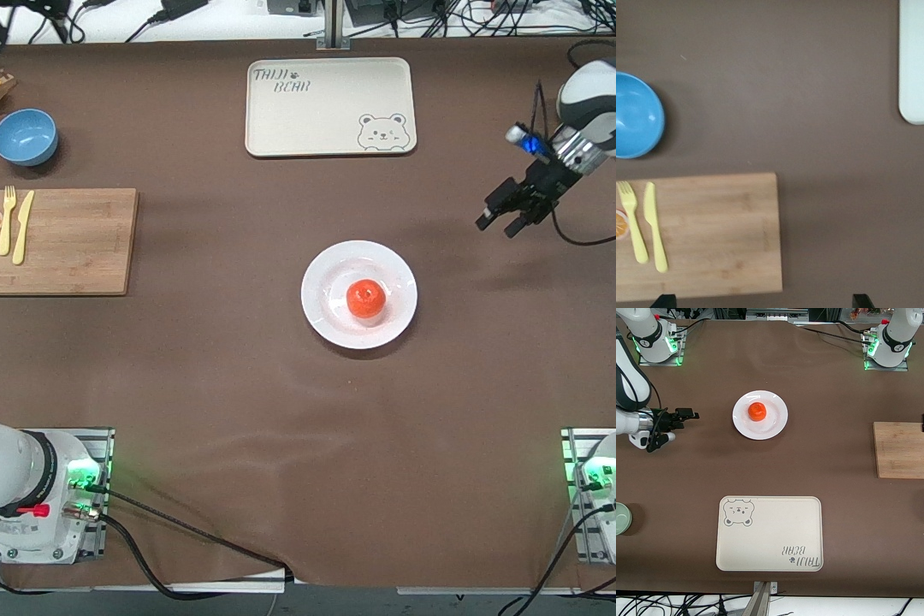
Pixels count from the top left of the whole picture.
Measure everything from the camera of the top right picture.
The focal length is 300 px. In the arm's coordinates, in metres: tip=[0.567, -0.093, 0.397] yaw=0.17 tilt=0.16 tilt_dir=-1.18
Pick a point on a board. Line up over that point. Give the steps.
Board: pixel (692, 235)
Going straight down, the gripper lands at: (770, 169)
Error right in the image ≈ -0.150 m
Error up in the image ≈ -0.117 m
Image right, in the arm's axes = (cos(yaw), sin(yaw)) = (cos(0.17), sin(0.17)) = (0.986, 0.169)
Image up, in the arm's axes = (-sin(yaw), cos(yaw)) = (-0.169, 0.986)
Move = error right × image right + error up × image up = -0.150 × (0.986, 0.169) + (-0.117) × (-0.169, 0.986) = (-0.128, -0.141) m
New position = tip + move = (0.567, -0.093) + (-0.128, -0.141) = (0.439, -0.234) m
Distance to move = √((-0.128)² + (-0.141)²) = 0.190 m
Lined up before the move (within 0.02 m)? 0.190 ≥ 0.02, so no
